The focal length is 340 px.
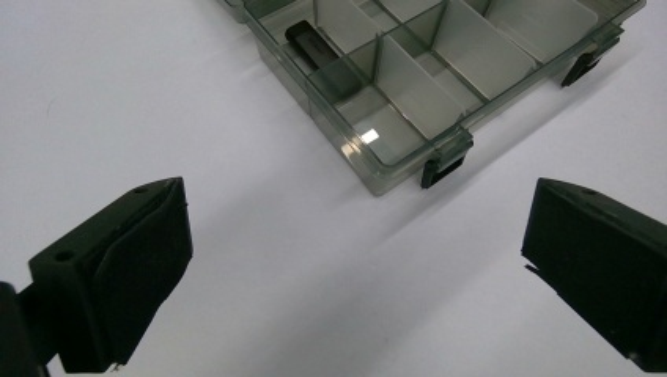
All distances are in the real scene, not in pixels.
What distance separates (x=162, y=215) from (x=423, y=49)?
0.637ft

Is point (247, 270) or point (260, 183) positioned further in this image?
point (260, 183)

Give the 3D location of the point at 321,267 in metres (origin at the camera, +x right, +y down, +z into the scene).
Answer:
(-0.005, 0.039, 0.166)

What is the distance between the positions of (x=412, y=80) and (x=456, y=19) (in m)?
0.051

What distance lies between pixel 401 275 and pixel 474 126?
8.2 cm

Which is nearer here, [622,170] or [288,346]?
[288,346]

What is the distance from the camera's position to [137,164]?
19.3 cm

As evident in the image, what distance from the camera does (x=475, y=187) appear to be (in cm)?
18.4

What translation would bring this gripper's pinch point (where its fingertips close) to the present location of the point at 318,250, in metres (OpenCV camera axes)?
(-0.017, 0.025, 0.057)

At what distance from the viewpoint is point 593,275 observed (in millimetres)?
71

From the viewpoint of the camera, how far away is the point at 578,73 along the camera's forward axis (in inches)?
7.79

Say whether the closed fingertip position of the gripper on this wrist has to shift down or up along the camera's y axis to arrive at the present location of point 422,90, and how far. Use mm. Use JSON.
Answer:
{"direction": "up", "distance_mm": 57}

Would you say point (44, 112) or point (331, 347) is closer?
point (331, 347)

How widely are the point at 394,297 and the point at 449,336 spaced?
29 millimetres

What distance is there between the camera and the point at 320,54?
0.700 feet

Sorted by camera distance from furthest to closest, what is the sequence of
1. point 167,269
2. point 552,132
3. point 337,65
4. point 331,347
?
1. point 552,132
2. point 337,65
3. point 331,347
4. point 167,269

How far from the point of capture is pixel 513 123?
0.659 feet

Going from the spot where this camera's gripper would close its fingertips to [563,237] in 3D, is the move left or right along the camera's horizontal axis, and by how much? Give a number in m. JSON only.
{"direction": "right", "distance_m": 0.043}

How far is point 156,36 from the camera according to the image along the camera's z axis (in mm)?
233

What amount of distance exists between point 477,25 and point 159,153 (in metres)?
0.192

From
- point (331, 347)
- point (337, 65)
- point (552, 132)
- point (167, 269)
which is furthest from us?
point (552, 132)

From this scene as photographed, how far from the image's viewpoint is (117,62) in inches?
8.83

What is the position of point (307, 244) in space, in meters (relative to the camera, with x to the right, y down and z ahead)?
(-0.012, 0.028, 0.171)

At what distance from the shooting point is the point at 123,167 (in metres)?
0.193

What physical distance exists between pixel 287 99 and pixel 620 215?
177 millimetres

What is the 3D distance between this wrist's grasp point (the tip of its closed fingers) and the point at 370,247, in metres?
0.063

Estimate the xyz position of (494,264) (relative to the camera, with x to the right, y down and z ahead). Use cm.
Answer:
(8.0, 3.8, 16.7)
